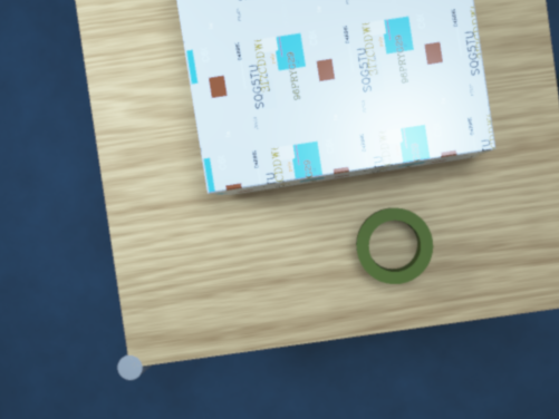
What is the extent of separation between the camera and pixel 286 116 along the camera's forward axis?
0.332 metres

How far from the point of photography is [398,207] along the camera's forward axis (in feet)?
1.253

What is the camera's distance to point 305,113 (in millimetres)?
330

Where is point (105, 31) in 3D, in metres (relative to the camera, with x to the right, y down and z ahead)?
(-0.110, -0.114, 0.403)

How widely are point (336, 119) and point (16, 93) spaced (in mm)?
609

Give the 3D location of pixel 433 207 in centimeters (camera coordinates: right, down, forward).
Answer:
(10.0, -0.1, 38.0)

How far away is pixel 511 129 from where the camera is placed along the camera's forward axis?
1.226 ft

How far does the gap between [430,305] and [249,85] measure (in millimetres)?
179

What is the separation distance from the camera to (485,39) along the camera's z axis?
375mm

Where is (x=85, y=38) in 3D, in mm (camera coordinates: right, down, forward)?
(-123, -110, 404)

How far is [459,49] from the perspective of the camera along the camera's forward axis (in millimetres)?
321

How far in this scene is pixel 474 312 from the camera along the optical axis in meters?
0.377

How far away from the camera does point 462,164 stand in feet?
1.238

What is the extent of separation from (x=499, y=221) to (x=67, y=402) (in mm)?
641

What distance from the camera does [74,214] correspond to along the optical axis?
0.800m
